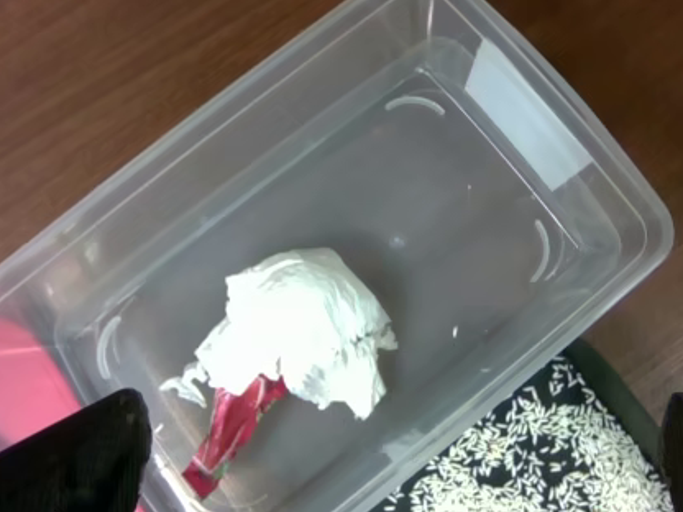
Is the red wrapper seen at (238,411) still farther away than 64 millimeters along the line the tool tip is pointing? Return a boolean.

true

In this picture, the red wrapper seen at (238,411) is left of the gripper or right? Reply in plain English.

With respect to the fingers, the red wrapper seen at (238,411) is located on the left.

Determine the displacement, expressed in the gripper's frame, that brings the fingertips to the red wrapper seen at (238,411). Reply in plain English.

Measured from the fingertips in the gripper's own frame, the red wrapper seen at (238,411) lies 94 millimeters to the left, 151 millimeters down and 156 millimeters forward.

